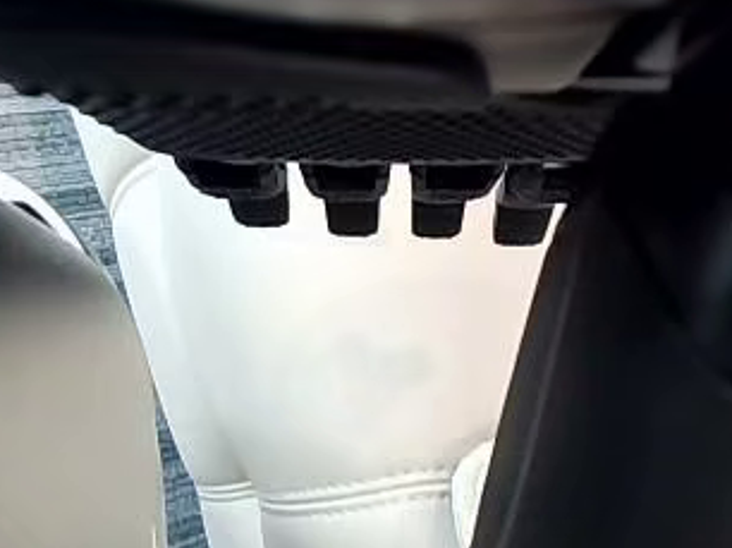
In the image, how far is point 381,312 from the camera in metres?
0.266

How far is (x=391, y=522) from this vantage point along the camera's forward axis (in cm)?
26.5

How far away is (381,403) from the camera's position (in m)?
0.266

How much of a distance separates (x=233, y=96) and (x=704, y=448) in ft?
0.155

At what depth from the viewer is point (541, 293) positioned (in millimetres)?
64

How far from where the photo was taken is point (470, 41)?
0.052 metres

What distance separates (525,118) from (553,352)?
2.0cm

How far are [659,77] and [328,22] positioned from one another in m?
0.025

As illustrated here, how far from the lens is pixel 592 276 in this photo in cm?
5.5

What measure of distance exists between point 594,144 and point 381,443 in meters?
0.221

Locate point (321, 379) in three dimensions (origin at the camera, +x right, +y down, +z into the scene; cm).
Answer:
(-1.7, 4.2, 28.2)

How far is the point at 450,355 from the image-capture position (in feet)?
0.823

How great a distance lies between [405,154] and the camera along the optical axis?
0.074 metres

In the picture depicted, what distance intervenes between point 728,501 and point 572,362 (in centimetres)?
1.5

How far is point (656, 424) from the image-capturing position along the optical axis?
1.99 inches

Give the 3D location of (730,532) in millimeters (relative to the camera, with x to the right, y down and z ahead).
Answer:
(26, 18, 48)

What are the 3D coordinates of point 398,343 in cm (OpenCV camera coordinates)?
(1.2, 2.6, 26.1)

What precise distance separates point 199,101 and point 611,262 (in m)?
0.038
